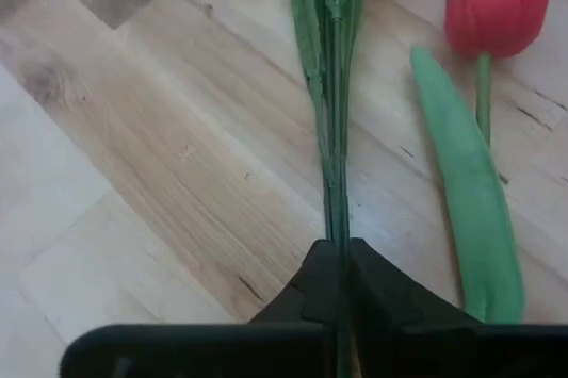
Which direction, left or right, would you tug the red tulip at x=496, y=25 to get it nearer the middle of the image? Left
If the items were numbered upward starting from the bottom of the picture, which of the wide green leaf at x=472, y=192 or the red tulip at x=496, y=25 gets the smaller number? The wide green leaf
Is the strip of image to the left of the red tulip at x=496, y=25 wider than the strip to its right? Yes
